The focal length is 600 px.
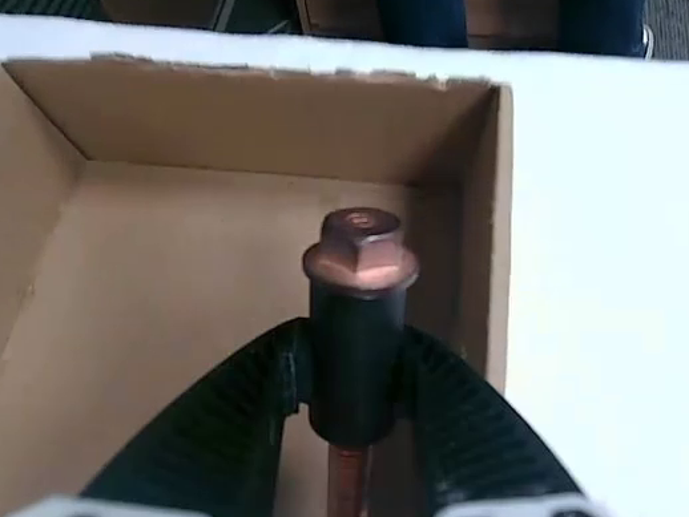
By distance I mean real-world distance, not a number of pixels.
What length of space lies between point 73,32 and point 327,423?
24.2 cm

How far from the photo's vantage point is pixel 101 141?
23.2cm

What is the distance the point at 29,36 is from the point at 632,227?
0.897 ft

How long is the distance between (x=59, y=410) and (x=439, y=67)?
192 mm

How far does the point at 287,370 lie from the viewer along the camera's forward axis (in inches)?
4.83

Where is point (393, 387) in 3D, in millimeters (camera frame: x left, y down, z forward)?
(-11, 28, 130)

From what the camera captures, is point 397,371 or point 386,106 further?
point 386,106

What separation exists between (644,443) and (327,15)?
1.151 m

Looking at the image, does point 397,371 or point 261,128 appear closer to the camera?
point 397,371

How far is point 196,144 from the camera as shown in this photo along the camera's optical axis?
226 millimetres

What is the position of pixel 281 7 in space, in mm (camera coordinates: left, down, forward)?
(133, -533, 1279)

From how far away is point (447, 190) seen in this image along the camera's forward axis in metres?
0.227

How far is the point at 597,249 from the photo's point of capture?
0.202 meters

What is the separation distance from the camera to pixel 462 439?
96 millimetres

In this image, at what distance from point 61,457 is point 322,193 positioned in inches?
4.87

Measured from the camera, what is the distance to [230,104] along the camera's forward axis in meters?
0.205

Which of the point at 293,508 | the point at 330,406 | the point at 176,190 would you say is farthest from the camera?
the point at 176,190

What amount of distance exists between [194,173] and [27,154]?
0.057 m

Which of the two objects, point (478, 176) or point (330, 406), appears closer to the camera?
point (330, 406)

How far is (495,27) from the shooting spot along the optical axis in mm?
1142

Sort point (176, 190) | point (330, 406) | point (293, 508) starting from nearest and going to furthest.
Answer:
point (330, 406), point (293, 508), point (176, 190)

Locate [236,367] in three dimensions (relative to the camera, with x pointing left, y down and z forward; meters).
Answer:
(0.021, 0.021, 0.119)

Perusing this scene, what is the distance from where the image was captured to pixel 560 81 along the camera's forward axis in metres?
0.237
